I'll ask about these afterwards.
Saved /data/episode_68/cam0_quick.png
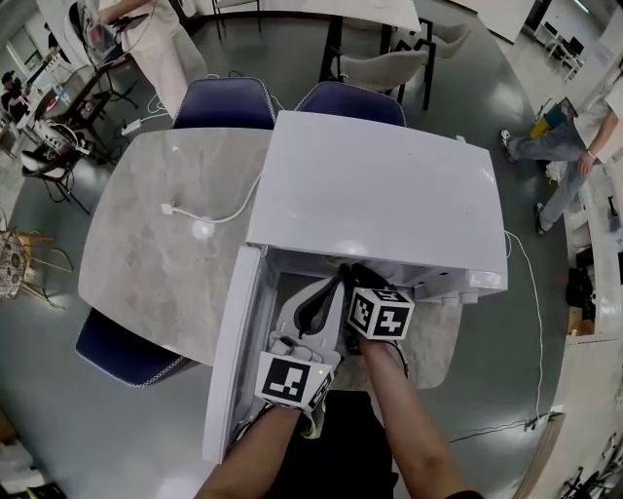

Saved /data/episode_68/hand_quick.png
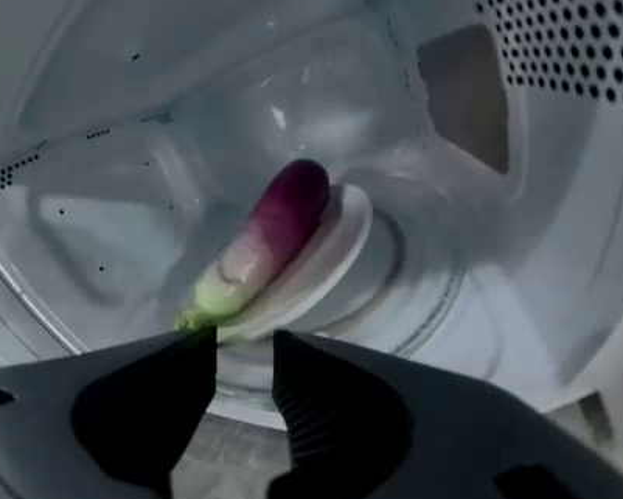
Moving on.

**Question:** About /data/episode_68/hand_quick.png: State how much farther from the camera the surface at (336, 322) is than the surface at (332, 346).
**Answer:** 5.1 cm.

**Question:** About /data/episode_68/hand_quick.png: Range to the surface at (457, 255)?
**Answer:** 13.7 cm.

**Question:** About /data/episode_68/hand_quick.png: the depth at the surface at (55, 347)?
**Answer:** 10.2 cm.

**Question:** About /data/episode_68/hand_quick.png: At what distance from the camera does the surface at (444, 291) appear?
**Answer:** 12.5 cm.

